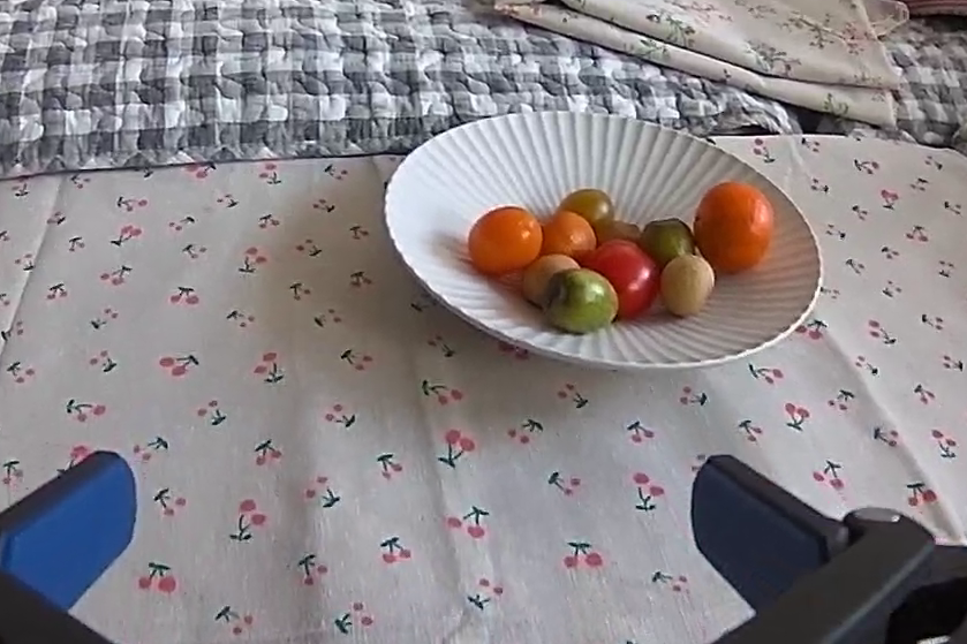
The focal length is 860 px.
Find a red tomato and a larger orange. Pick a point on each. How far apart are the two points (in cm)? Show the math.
Red tomato: pixel (619, 262), depth: about 38.9 cm
Larger orange: pixel (734, 220), depth: about 38.8 cm
Gap across the image: about 6.0 cm
Depth gap = 38.9 - 38.8 = 0.1 cm
Total distance = sqrt(gap across the image^2 + depth gap^2) = sqrt(6.0^2 + 0.1^2) = 6.0 cm
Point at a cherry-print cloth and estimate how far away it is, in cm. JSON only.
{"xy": [382, 501], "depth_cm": 31.6}
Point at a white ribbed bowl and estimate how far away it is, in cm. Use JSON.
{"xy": [511, 158], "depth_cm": 47.2}
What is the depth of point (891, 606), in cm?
7.5
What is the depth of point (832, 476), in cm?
32.6
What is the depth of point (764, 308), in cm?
37.4
